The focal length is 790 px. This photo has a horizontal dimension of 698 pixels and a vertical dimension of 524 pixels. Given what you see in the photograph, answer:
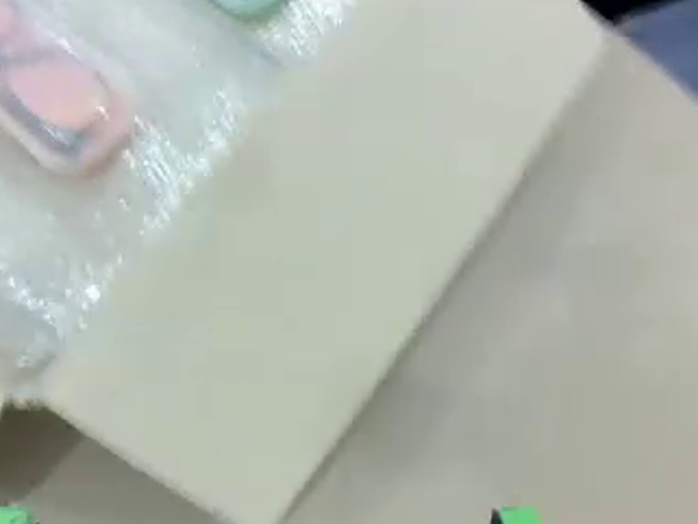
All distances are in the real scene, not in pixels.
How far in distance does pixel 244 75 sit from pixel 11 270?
0.528 ft

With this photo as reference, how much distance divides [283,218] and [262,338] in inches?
2.04

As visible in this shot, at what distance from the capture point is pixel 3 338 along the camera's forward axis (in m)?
0.356

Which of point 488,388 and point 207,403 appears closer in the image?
point 207,403

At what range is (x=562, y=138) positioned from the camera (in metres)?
0.458

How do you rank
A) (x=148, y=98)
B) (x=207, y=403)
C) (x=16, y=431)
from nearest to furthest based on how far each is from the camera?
(x=207, y=403) → (x=16, y=431) → (x=148, y=98)

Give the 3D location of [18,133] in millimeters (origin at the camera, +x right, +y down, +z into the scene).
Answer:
(-173, -70, 386)

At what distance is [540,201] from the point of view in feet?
1.464

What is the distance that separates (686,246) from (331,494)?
0.864ft

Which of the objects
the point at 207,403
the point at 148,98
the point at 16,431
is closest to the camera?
the point at 207,403

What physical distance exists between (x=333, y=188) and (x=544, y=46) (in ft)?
0.510

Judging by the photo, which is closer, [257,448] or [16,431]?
[257,448]

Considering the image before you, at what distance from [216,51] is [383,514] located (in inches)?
10.38

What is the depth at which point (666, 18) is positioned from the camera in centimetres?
159.8

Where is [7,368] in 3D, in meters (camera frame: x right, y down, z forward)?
(-0.158, 0.047, 0.338)

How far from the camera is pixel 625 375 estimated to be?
17.01 inches

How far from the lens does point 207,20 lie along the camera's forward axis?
0.422 m

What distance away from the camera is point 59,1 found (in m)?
0.409

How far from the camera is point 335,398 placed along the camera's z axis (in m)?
0.359

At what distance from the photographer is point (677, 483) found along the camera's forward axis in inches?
16.66

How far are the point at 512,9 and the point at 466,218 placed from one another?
0.114m

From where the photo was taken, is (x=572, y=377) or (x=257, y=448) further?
(x=572, y=377)

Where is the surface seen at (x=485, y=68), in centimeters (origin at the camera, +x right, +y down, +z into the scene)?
(6.9, -9.8, 38.6)
